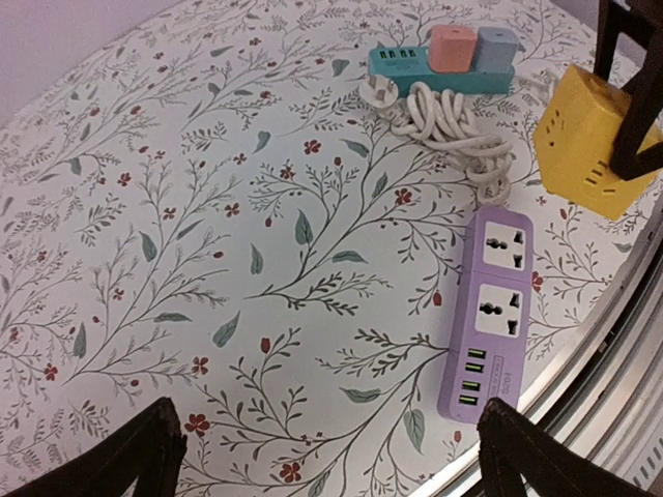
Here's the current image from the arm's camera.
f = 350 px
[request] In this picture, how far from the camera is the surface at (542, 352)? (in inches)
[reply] In camera coordinates, the surface at (542, 352) has a depth of 9.2 inches.
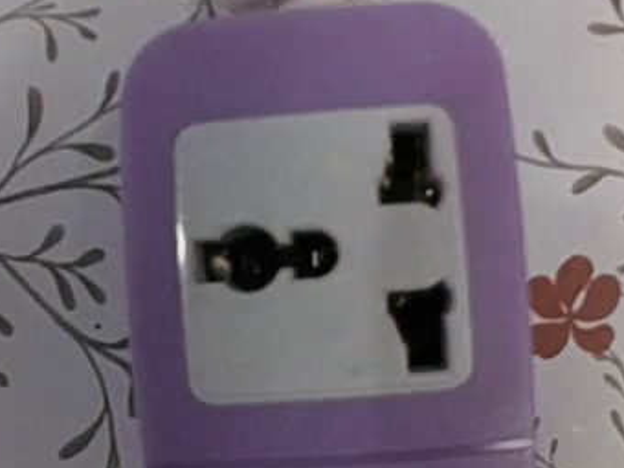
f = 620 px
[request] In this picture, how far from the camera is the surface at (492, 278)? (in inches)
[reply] In camera coordinates, the surface at (492, 278) has a depth of 2.7 inches.
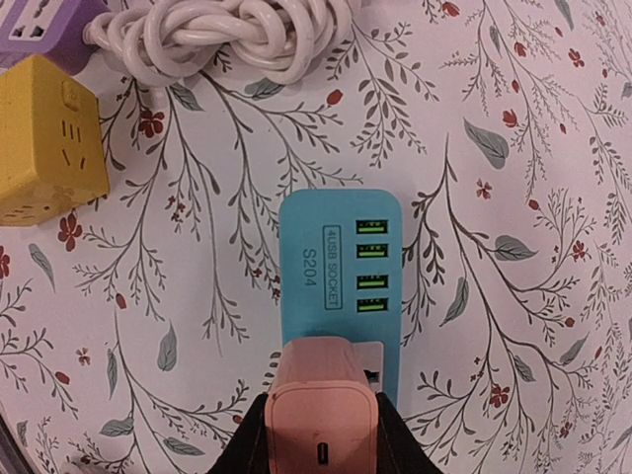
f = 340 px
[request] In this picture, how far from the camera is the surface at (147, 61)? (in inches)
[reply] In camera coordinates, the surface at (147, 61) has a depth of 4.8 inches.
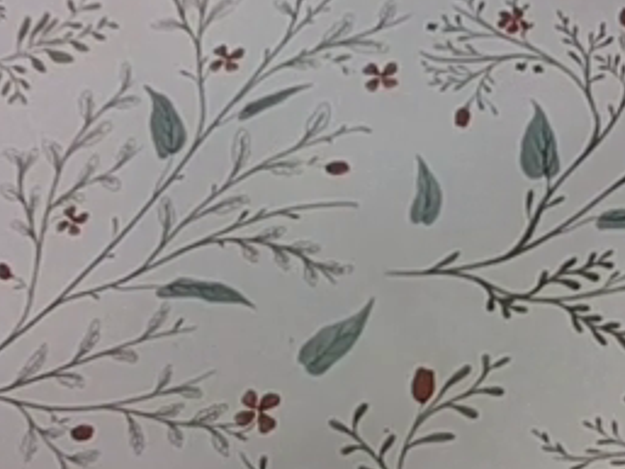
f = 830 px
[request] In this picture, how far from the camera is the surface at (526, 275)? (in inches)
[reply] In camera coordinates, the surface at (526, 275) has a depth of 10.7 inches.
